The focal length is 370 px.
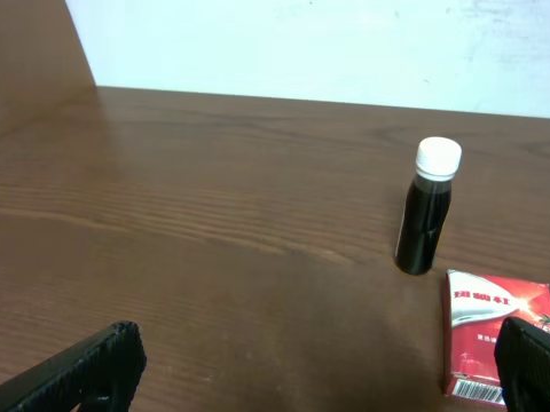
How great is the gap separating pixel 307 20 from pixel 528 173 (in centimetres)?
36.2

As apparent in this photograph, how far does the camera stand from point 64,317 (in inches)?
11.89

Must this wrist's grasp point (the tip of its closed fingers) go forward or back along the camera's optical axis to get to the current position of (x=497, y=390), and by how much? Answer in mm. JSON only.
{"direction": "forward", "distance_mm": 112}

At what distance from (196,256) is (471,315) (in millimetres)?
230

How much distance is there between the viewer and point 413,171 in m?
0.43

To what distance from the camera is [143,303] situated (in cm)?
30.7

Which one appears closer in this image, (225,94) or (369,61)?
(369,61)

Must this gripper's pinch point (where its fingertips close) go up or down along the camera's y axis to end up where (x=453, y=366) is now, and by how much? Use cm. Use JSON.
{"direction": "down", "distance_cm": 6.4}

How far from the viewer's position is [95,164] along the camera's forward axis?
489 mm

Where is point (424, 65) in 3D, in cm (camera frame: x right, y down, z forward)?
(21.7, -20.4, 51.9)

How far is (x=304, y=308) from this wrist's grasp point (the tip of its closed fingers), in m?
0.20

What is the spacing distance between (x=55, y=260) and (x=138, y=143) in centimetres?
21.7

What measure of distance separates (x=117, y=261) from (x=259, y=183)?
0.17 meters

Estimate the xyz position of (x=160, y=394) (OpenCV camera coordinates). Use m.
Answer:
(-0.073, 0.122, 0.247)

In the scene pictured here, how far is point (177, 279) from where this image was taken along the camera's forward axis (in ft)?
1.06

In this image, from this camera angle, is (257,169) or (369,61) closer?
(257,169)

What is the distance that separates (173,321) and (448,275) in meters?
0.21

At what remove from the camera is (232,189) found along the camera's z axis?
42.5 centimetres

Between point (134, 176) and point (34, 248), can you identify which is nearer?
point (34, 248)

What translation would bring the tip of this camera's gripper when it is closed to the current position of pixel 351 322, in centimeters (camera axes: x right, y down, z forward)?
(4.9, 5.4, 18.1)

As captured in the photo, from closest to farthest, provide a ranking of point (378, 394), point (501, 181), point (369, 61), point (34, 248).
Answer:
point (378, 394) → point (34, 248) → point (501, 181) → point (369, 61)

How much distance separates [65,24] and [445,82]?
61.5cm

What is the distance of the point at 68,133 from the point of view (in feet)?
1.86

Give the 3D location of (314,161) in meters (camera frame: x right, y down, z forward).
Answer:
(0.050, -0.054, 0.457)

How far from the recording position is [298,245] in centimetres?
34.6

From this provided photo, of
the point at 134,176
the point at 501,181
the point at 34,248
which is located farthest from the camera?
the point at 134,176

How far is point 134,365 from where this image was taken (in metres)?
0.10
